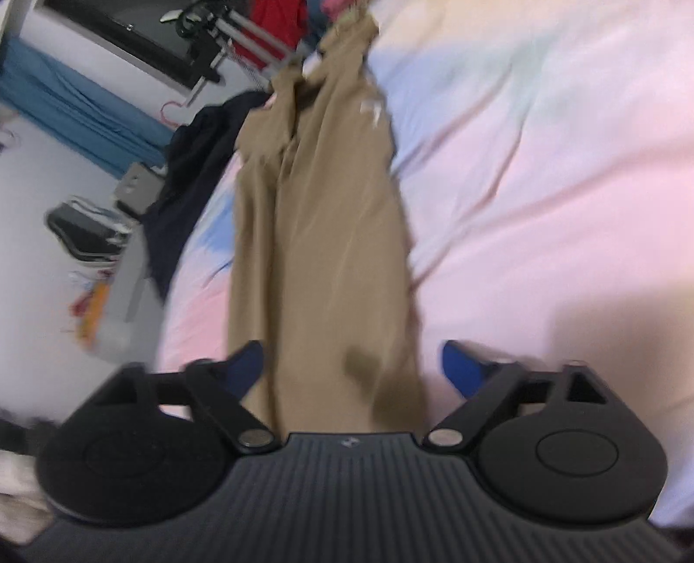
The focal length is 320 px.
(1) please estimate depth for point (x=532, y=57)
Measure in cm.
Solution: 19.2
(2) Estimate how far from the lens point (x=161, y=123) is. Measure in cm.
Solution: 166.8
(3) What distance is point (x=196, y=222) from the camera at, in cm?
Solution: 63.0
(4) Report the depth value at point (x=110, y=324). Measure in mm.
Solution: 1058
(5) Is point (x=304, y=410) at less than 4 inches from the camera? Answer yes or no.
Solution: No.
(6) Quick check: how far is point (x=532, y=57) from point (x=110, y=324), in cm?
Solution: 146.7
